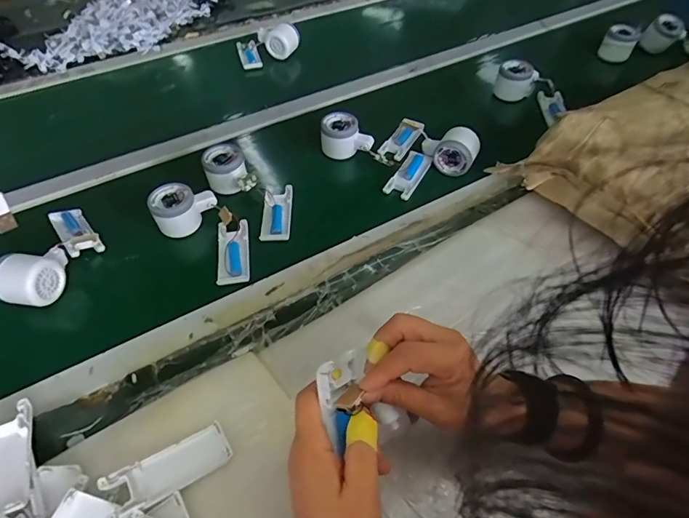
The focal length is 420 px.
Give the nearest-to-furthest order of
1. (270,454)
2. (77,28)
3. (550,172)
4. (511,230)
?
(270,454)
(550,172)
(511,230)
(77,28)

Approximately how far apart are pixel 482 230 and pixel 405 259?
11.8cm

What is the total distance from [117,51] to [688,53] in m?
1.239

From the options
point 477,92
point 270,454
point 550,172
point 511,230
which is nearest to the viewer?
point 270,454

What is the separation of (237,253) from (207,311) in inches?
3.41

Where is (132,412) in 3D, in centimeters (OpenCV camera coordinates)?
(-21.6, 15.6, 42.6)

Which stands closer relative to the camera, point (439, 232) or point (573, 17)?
point (439, 232)

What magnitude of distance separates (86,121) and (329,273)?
1.829ft

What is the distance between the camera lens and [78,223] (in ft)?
1.896

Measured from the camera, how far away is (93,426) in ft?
1.366

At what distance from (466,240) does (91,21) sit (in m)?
0.886

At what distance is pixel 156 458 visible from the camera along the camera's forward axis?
375mm

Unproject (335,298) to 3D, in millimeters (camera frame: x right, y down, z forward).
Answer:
(-11, 48, 508)

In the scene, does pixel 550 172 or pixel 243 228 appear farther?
pixel 243 228

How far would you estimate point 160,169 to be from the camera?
66.4cm

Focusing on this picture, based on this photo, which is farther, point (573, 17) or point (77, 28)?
point (573, 17)

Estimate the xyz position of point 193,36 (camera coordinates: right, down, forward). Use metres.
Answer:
(-0.336, -0.497, 0.932)

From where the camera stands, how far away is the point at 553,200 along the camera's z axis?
56.5 cm

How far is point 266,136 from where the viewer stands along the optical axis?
0.735 m

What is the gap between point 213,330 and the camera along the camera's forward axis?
484 millimetres

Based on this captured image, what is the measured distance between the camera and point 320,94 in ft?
2.582

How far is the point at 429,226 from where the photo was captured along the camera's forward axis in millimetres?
578

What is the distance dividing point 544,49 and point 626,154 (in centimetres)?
58.8
